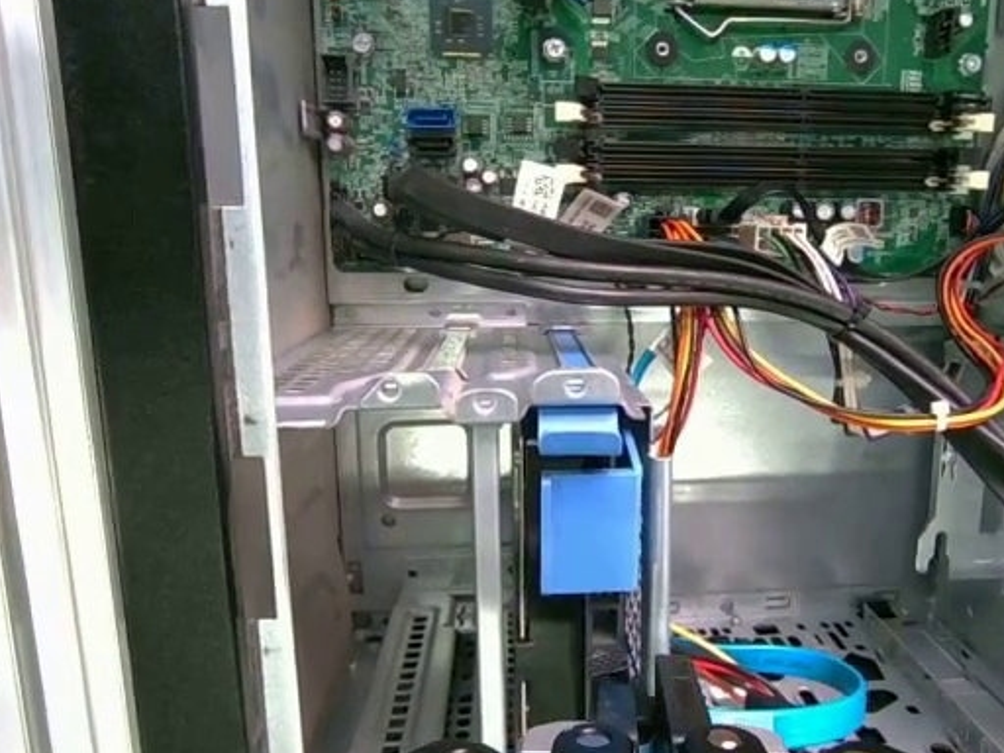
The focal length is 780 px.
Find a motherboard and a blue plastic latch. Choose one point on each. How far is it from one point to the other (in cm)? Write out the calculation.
Motherboard: pixel (699, 57), depth: about 28.5 cm
Blue plastic latch: pixel (589, 508), depth: about 16.2 cm
Offset in the image plane: about 15.0 cm
Depth offset = 28.5 - 16.2 = 12.3 cm
Total distance = sqrt(offset in the image plane^2 + depth offset^2) = sqrt(15.0^2 + 12.3^2) = 19.4 cm
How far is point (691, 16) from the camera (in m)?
0.282
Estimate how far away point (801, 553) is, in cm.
34.7
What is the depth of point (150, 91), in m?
0.123
